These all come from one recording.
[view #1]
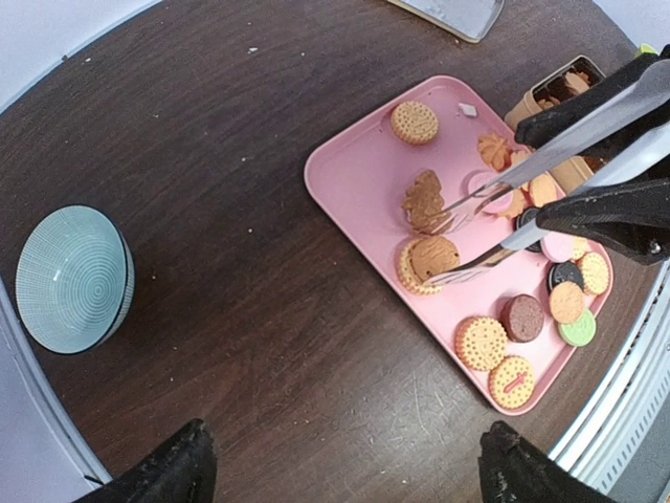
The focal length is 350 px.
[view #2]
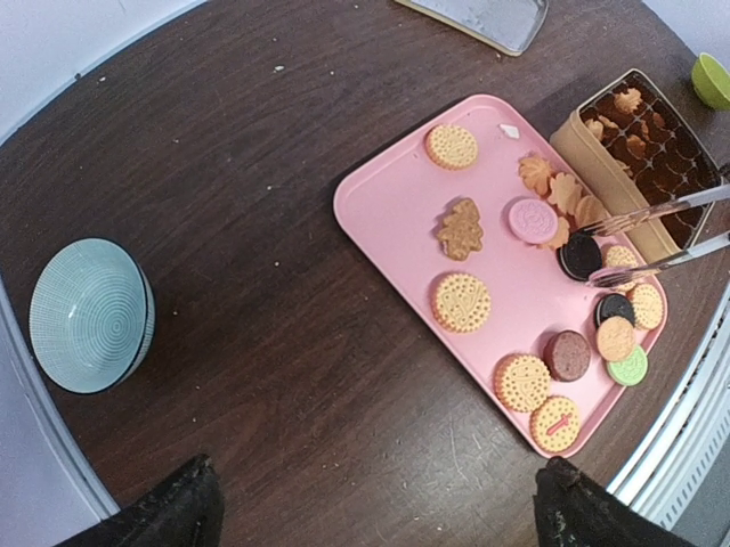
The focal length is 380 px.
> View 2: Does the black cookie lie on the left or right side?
right
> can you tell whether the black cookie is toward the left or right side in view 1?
right
